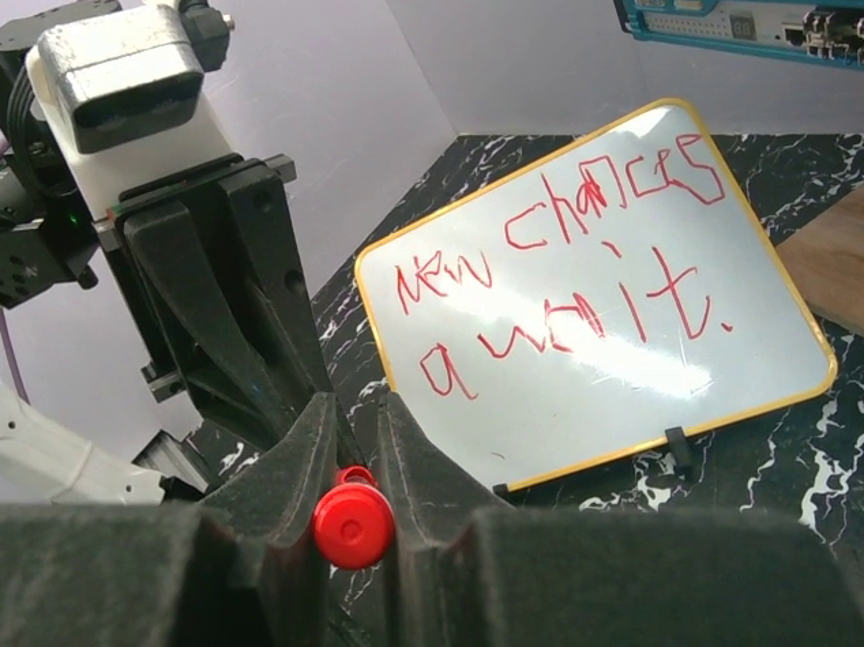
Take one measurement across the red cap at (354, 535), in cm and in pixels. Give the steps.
Physical size: about 1.2 cm
Edge pixels: (354, 484), (354, 568)
Size in the image = 568 - 484 = 84 px
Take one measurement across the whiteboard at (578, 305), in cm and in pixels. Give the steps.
Physical size: about 27.5 cm
Edge pixels: (513, 174), (650, 447)
Size in the image = sqrt((650 - 513)^2 + (447 - 174)^2) = 305 px
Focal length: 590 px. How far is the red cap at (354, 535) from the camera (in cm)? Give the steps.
Depth = focal length * physical size / size in the image = 590 * 1.2 / 84 = 8.4 cm
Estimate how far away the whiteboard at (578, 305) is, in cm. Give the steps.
Depth = focal length * physical size / size in the image = 590 * 27.5 / 305 = 53.2 cm
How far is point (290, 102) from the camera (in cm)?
91.0
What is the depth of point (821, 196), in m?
0.585
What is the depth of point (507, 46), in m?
0.862
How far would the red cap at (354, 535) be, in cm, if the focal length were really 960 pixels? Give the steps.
Depth = focal length * physical size / size in the image = 960 * 1.2 / 84 = 13.7 cm
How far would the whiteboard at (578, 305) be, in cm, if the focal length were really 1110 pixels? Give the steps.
Depth = focal length * physical size / size in the image = 1110 * 27.5 / 305 = 100.1 cm
